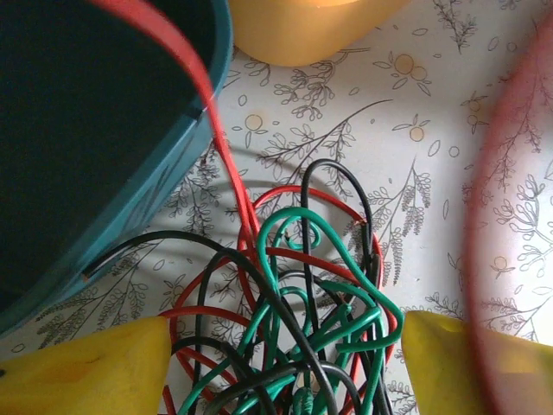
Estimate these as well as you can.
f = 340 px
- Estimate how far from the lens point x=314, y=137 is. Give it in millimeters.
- 179 mm
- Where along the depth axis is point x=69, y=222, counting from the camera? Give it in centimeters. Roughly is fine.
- 16 cm
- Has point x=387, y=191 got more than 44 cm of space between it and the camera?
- no
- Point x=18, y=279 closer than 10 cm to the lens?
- no
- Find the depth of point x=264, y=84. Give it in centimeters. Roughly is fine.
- 18 cm
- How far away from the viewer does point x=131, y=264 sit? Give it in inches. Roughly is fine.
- 6 in
